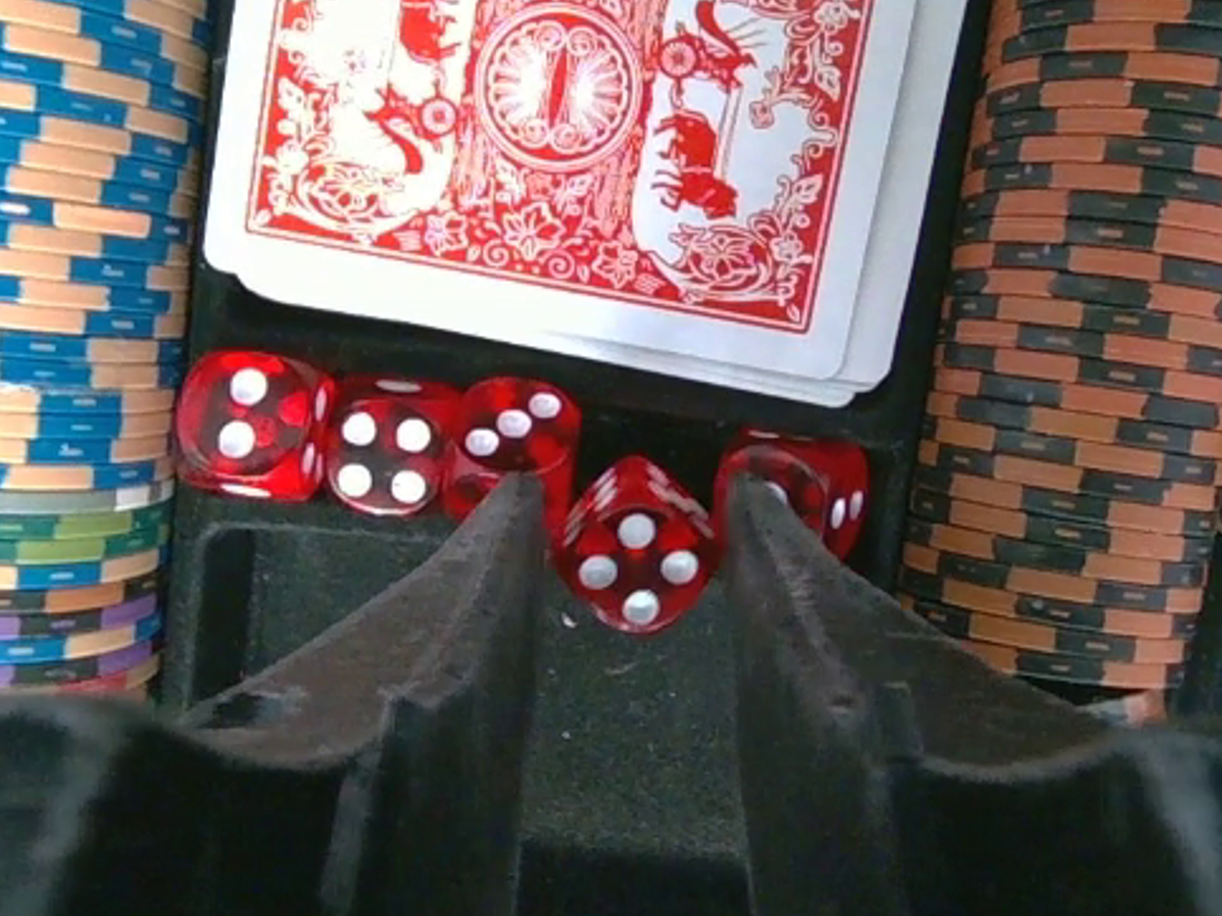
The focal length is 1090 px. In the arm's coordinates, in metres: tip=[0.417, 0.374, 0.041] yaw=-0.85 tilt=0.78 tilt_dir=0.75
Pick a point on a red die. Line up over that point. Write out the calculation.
Red die: at (254, 406)
Where the gripper would land: (635, 490)
Error right in the image: about -0.050 m
Error up in the image: about 0.012 m
Image right, in the arm's axes = (cos(yaw), sin(yaw)) = (cos(-0.85), sin(-0.85)) = (0.660, -0.751)
Image up, in the arm's axes = (-sin(yaw), cos(yaw)) = (0.751, 0.660)
Move = error right * image right + error up * image up = -0.050 * (0.660, -0.751) + 0.012 * (0.751, 0.660) = (-0.024, 0.045) m
New position = tip + move = (0.417, 0.374) + (-0.024, 0.045) = (0.393, 0.419) m
Distance to move = sqrt((-0.024)^2 + 0.045^2) = 0.051 m
Lined up already (within 0.02 m)? 0.051 >= 0.02, so no
